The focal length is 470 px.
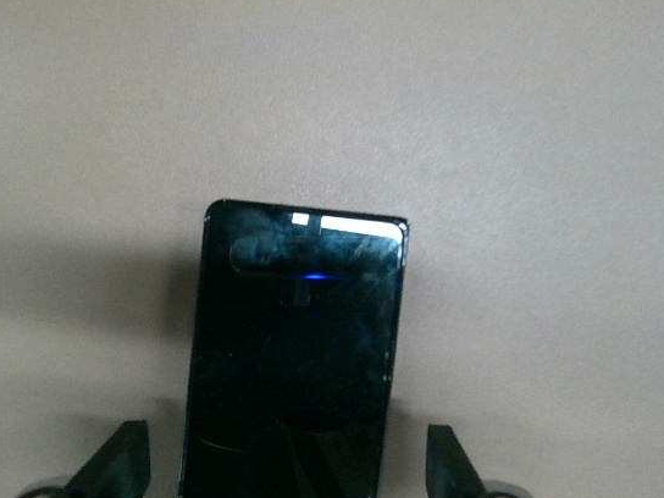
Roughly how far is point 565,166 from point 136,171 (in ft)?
0.521

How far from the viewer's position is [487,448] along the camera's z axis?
0.584ft

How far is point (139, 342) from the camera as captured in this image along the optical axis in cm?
17.4

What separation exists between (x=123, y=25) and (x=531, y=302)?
18.2 centimetres

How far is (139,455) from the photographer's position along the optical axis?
0.457ft

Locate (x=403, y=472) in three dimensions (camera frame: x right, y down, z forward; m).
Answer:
(0.027, 0.085, 0.177)

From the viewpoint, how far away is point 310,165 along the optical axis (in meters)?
0.174

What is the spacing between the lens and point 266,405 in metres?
0.158

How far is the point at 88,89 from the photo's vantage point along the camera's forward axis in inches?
6.76

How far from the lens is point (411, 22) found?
0.572ft

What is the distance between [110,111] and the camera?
6.78 inches

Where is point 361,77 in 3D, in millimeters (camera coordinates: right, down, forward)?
(11, -63, 174)

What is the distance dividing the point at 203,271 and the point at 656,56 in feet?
0.596

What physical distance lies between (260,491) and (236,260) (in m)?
0.080

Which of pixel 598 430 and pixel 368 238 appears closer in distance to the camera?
pixel 368 238

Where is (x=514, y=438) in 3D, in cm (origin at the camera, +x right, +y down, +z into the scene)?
(6.9, 7.2, 17.8)

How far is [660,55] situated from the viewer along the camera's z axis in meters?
0.177

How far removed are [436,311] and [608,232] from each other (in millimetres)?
71

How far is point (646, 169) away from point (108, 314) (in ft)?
0.682
